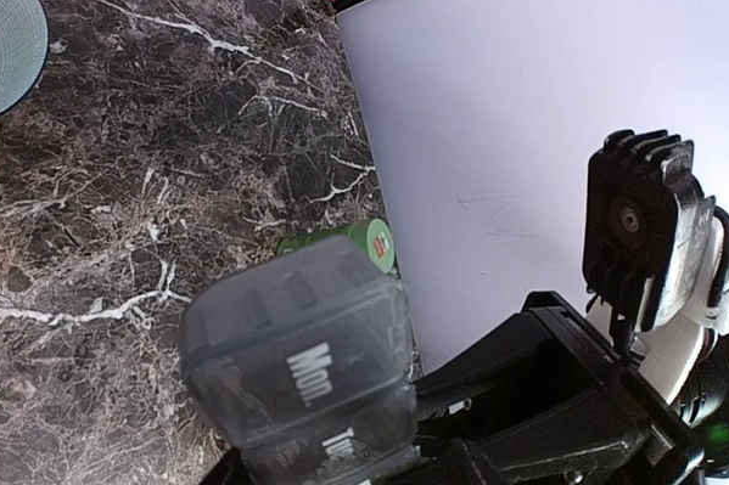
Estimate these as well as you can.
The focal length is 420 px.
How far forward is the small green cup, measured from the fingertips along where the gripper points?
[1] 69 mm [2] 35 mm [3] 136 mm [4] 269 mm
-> [4]
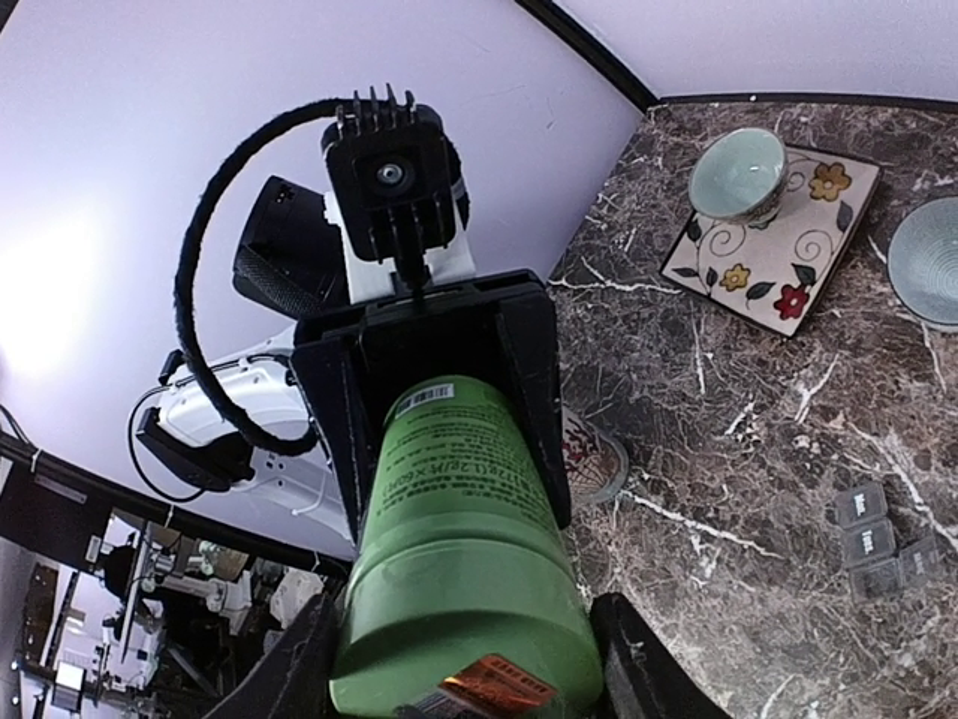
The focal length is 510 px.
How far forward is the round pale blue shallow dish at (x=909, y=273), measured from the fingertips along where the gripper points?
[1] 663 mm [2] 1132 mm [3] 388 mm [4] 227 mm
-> [4]
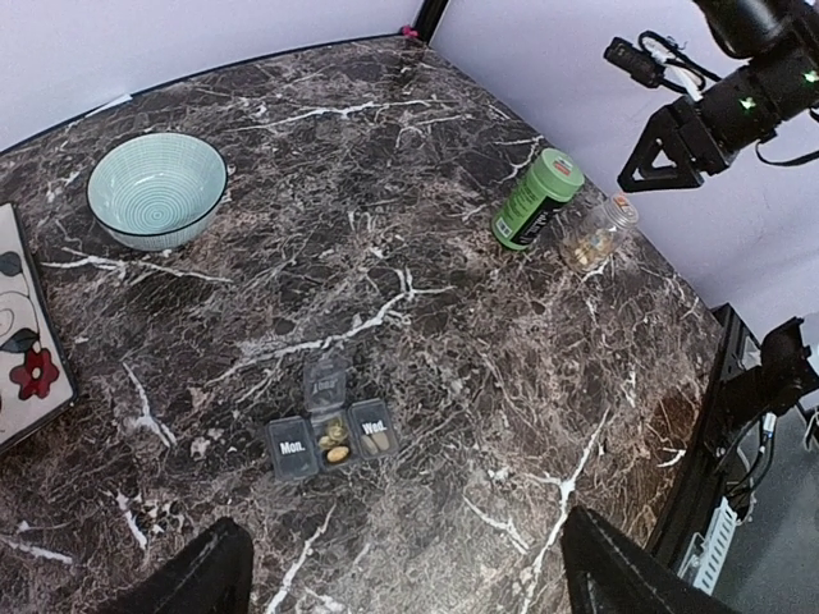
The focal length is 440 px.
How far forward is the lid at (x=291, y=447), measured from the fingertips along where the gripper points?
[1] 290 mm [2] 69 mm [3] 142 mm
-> [3]
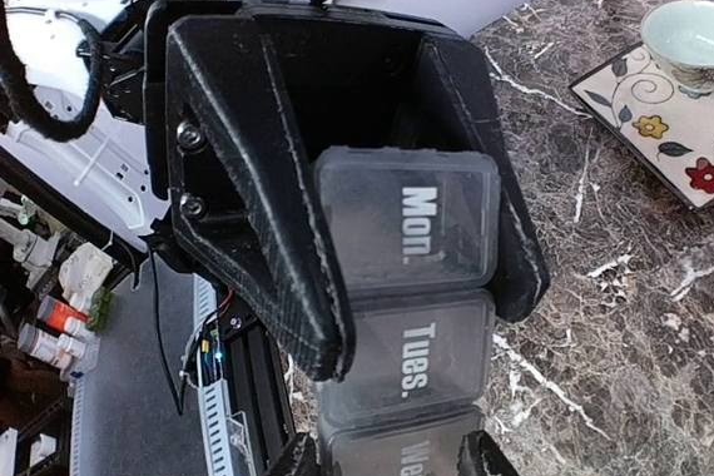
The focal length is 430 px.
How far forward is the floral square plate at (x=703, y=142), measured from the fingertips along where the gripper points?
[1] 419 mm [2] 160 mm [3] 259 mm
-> [3]
